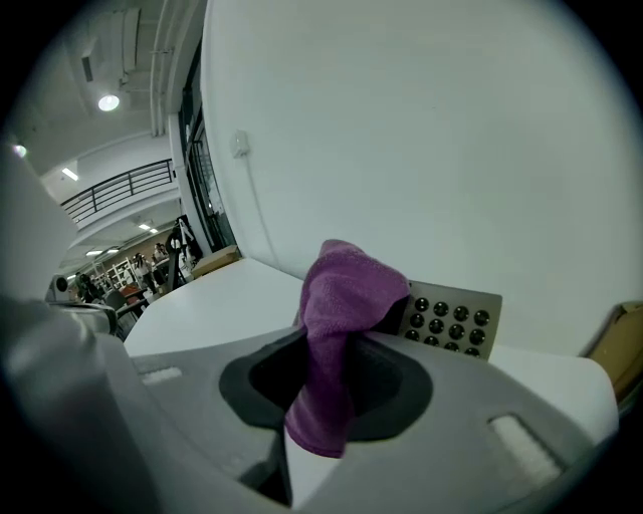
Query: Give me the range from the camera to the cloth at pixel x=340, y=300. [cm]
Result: 9.5 centimetres.
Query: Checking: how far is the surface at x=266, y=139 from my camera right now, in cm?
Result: 39.8 centimetres.
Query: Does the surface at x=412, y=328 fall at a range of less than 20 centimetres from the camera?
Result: Yes.
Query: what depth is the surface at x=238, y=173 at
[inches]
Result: 22.9 inches.
